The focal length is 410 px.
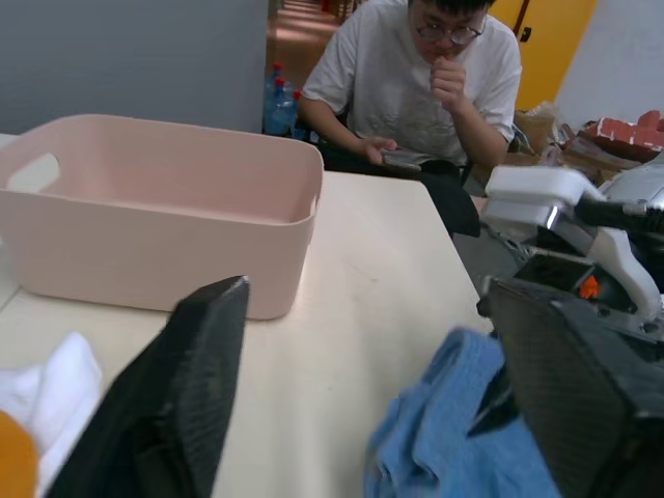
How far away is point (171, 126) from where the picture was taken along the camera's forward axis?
38.7cm

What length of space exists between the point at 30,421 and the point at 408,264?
0.328 m

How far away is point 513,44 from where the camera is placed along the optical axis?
97.9 cm

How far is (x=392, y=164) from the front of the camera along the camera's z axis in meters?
1.068

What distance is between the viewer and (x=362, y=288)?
1.268ft

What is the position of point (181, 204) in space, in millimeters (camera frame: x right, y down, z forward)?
(-163, -51, 437)

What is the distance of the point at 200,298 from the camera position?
0.080 metres

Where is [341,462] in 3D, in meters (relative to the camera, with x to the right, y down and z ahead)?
(0.005, 0.127, 0.249)

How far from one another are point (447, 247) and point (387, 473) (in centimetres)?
29.8

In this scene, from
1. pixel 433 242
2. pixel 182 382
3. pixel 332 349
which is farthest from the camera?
pixel 433 242

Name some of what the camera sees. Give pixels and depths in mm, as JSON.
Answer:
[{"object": "white T-shirt", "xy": [415, 78], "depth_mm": 1001}]

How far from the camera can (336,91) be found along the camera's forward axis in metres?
1.052

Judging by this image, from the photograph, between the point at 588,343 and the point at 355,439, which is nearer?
the point at 588,343

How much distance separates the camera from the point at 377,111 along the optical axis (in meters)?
1.062

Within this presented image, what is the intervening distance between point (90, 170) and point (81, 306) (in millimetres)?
164

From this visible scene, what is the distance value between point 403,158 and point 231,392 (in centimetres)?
110.6

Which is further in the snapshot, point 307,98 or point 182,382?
point 307,98

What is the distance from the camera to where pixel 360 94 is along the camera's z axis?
1050mm
